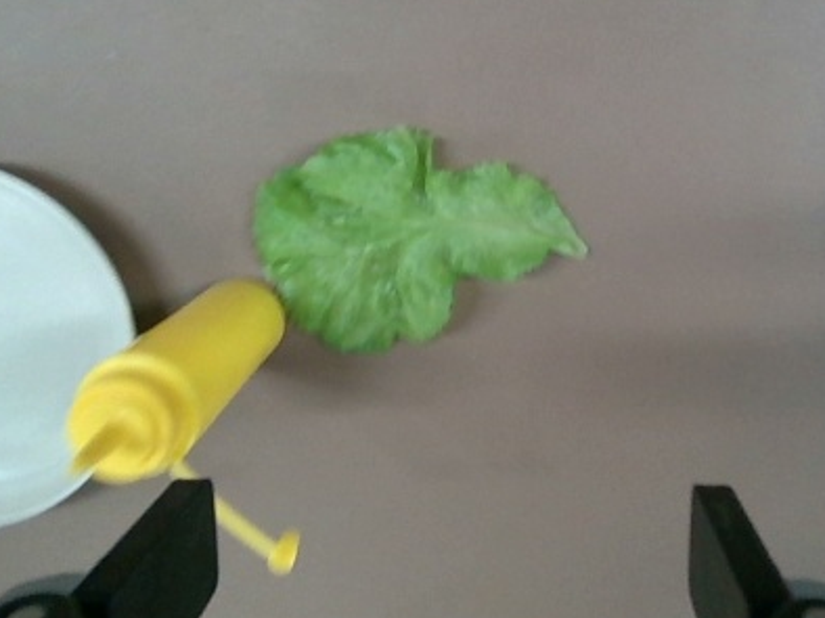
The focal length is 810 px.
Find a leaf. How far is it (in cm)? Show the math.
Pixel: (367, 231)
Edges: (281, 295), (512, 168)
Size in pixels = √((512 - 281)² + (295 - 168)²) = 264 px
Real size ≈ 14.2 cm
Depth = focal length · real size / size in pixels = 810 · 14.2 / 264 = 43.6 cm
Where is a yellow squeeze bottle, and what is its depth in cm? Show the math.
Pixel: (147, 403)
Edges: (132, 344), (215, 415)
Size in pixels = √((215 - 132)² + (415 - 344)²) = 109 px
Real size ≈ 4.2 cm
Depth = focal length · real size / size in pixels = 810 · 4.2 / 109 = 31.2 cm
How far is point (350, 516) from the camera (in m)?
0.459
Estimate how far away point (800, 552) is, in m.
0.466
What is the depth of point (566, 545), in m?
0.464
